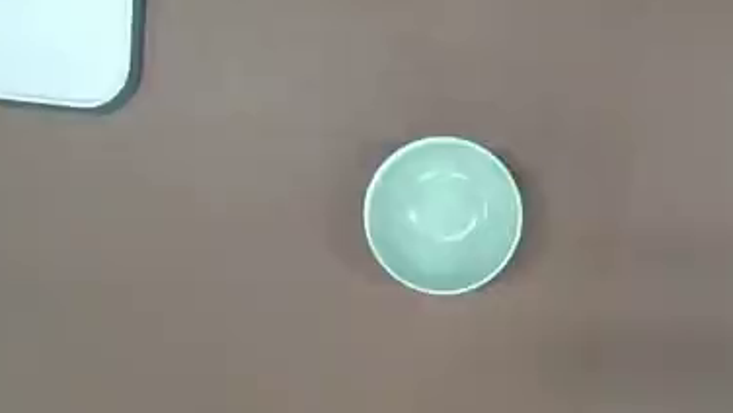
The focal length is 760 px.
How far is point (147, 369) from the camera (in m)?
0.653
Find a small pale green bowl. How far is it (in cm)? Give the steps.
Pixel: (443, 205)
Edges: (443, 137), (443, 295)
Size in pixels = 295 − 137 = 158 px
Actual size ≈ 12.4 cm
Depth = focal length × actual size ÷ size in pixels = 760 × 12.4 ÷ 158 = 59.6 cm
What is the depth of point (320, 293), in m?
0.642
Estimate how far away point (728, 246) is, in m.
0.633
